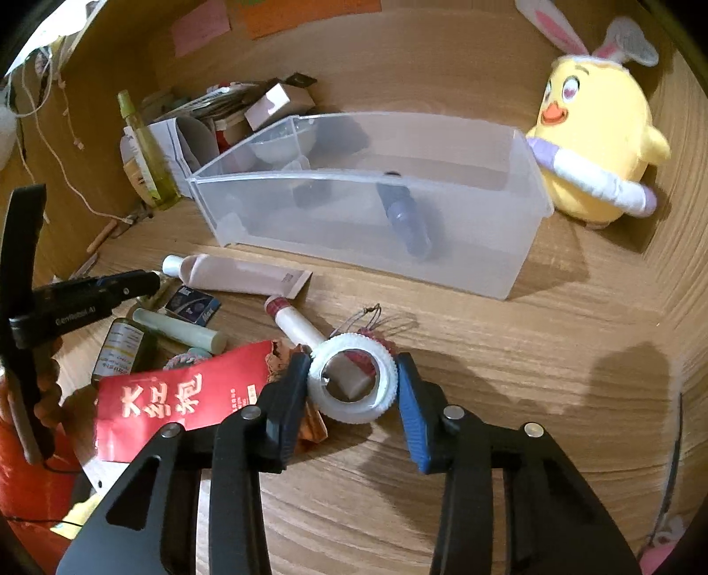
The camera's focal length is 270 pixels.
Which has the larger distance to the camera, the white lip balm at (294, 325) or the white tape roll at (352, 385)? The white lip balm is more distant.
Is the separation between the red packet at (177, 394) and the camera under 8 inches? Yep.
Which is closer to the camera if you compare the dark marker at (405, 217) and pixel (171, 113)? Looks like the dark marker at (405, 217).
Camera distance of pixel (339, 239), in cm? It's roughly 18.2 centimetres from the lens.
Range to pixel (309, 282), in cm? Estimated at 19.5 centimetres.
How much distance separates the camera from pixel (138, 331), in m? Roughly 0.144 metres.
